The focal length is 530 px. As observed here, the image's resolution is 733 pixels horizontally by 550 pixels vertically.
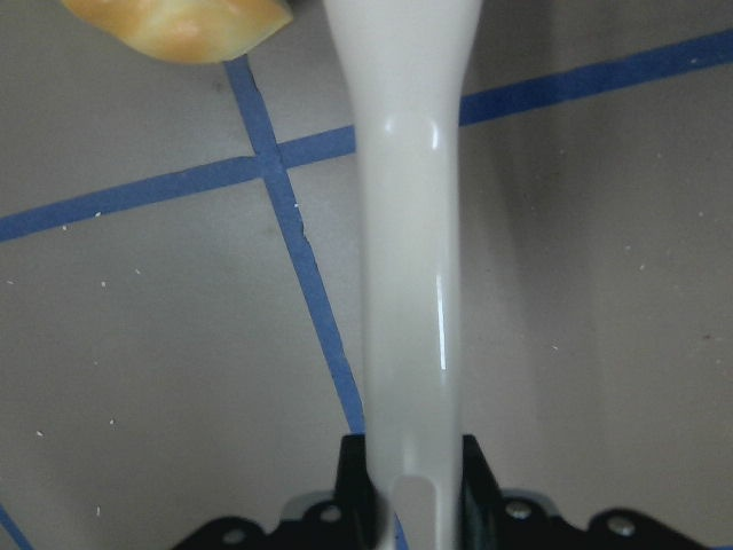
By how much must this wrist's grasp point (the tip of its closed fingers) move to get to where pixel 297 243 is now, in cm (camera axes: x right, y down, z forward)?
(-4.1, -7.1, 5.6)

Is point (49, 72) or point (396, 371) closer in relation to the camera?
point (396, 371)

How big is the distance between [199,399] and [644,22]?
0.239 m

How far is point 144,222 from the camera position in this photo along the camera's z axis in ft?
0.726

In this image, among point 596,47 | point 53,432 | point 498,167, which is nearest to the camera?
point 596,47

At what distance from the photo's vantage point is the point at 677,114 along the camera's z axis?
178 mm

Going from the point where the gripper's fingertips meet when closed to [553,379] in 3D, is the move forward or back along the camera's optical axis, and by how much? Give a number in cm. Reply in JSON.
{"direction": "forward", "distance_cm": 6.9}

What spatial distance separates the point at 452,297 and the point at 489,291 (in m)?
0.100

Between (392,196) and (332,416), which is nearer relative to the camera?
(392,196)

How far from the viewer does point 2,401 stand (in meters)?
0.278

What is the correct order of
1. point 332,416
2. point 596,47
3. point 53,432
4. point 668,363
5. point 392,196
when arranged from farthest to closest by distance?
point 53,432 > point 332,416 > point 668,363 > point 596,47 > point 392,196

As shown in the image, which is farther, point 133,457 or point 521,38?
point 133,457

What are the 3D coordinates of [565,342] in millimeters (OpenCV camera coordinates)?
(82, 27, 221)

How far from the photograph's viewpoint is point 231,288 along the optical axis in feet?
0.754

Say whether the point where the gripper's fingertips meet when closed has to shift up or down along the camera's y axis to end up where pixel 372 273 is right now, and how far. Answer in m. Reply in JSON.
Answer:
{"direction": "up", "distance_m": 0.059}

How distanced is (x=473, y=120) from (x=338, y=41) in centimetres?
8.4

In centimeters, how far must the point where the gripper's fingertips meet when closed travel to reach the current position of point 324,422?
10.2

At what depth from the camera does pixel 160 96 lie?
19.7 centimetres

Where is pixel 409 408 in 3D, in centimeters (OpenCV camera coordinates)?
(0.9, 2.9, 11.9)

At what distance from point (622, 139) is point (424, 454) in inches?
5.19

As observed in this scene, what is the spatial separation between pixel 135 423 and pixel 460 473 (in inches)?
8.09

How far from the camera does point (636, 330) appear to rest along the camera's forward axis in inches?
8.43

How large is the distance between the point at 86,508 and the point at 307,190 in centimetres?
24.1

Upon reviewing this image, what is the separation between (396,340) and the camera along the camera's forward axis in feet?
0.387

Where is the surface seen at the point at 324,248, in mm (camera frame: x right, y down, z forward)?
(-18, -12, 216)

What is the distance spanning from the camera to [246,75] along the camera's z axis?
0.625ft

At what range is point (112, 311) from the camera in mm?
243
